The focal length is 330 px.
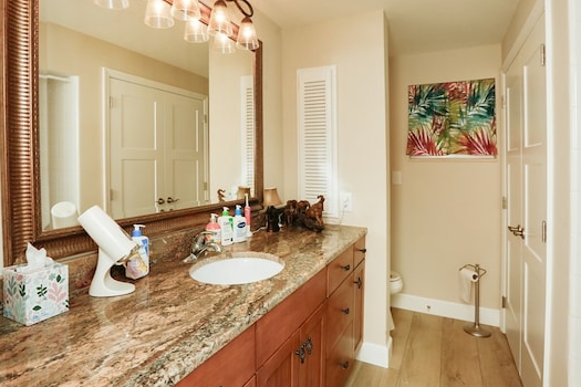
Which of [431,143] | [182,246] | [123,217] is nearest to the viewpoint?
[123,217]

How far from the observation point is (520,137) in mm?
2030

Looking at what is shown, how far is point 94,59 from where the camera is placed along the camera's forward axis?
1113mm

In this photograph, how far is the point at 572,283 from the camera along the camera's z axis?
124cm

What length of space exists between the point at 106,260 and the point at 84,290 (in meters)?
0.13

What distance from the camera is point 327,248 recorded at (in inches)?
63.9

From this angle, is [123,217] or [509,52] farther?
[509,52]

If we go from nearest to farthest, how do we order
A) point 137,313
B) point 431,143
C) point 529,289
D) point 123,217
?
point 137,313 < point 123,217 < point 529,289 < point 431,143

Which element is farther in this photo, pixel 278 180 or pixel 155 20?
pixel 278 180

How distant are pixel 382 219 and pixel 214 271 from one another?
1203 millimetres

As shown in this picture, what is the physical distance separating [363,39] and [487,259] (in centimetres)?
206

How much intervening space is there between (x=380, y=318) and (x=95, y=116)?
201 centimetres

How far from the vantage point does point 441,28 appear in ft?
7.80

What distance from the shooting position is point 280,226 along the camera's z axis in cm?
209

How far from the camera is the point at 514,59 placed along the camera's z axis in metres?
2.17

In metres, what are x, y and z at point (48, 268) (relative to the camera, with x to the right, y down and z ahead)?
(-0.64, 0.20, 0.85)

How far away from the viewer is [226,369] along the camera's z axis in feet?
2.74

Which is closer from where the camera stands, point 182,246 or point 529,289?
point 182,246

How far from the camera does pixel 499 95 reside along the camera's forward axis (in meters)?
2.67

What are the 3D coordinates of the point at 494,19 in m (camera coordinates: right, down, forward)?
(1.36, -1.17, 2.23)

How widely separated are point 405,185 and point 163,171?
2.31m

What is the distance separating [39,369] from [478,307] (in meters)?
2.91

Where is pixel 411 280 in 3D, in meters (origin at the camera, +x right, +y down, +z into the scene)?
(1.11, 0.80, 3.09)
